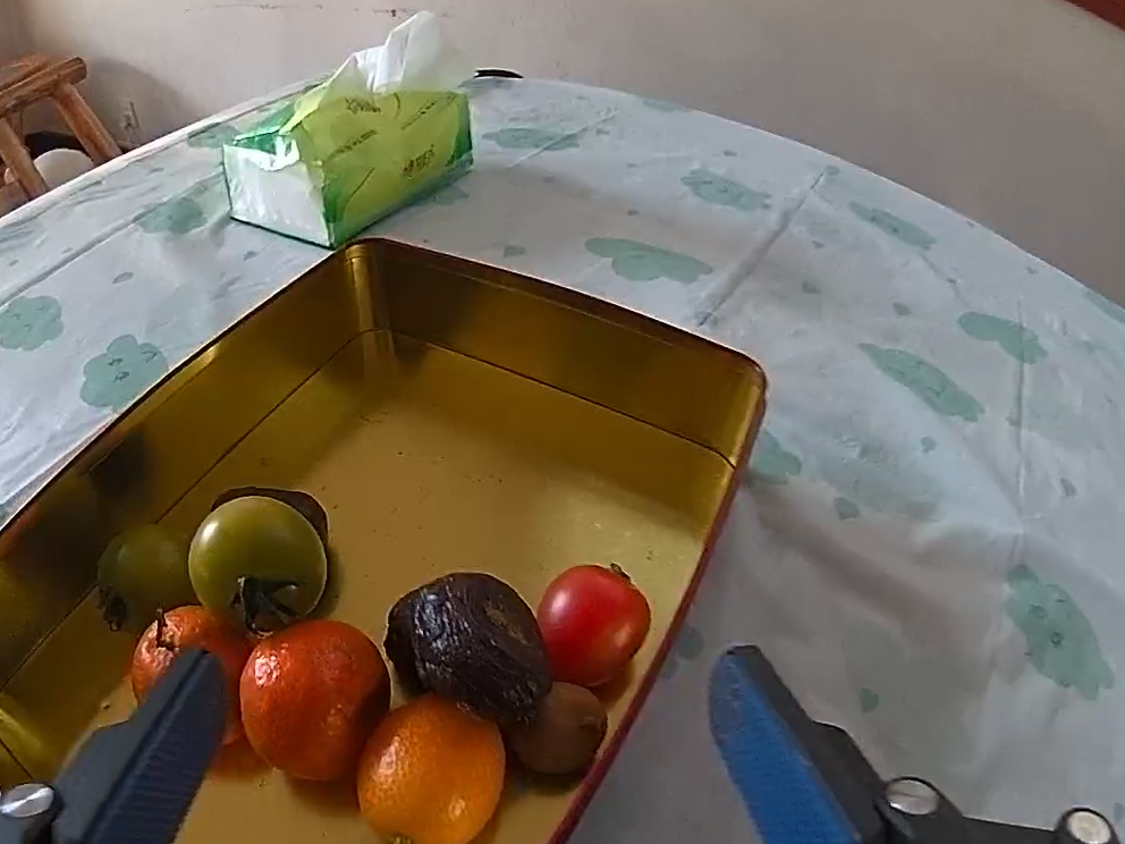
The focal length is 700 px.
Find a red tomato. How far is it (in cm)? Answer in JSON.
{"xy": [592, 623], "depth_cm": 18.2}
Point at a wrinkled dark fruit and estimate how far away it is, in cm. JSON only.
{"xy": [471, 647], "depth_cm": 15.3}
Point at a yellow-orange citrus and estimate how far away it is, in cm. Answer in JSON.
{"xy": [431, 775], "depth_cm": 15.0}
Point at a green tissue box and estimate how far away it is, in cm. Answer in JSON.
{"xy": [347, 160], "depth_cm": 34.5}
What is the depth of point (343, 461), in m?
0.257
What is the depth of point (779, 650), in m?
0.200
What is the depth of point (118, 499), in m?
0.217
